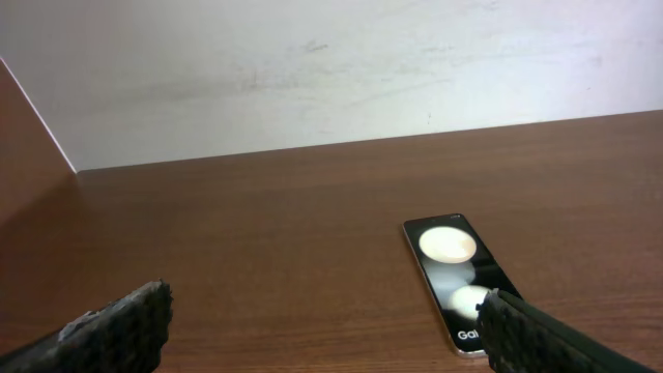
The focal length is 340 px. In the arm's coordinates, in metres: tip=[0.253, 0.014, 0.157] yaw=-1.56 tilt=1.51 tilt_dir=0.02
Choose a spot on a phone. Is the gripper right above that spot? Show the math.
Phone: pixel (463, 274)
Going straight down, the gripper lands: below the image
Offset right in the image ≈ 0.099 m
Offset up in the image ≈ 0.164 m
Image right, in the arm's axes = (cos(yaw), sin(yaw)) = (cos(-1.56), sin(-1.56)) = (0.011, -1.000)
Image up, in the arm's axes = (-sin(yaw), cos(yaw)) = (1.000, 0.011)
Move = offset right · image right + offset up · image up = 0.099 · (0.011, -1.000) + 0.164 · (1.000, 0.011) = (0.165, -0.097) m
Goal = tip + move = (0.253, 0.014) + (0.165, -0.097) = (0.418, -0.083) m
Distance to move = √(0.165² + (-0.097)²) = 0.191 m
Lined up (within 0.02 m)? 0.191 ≥ 0.02, so no
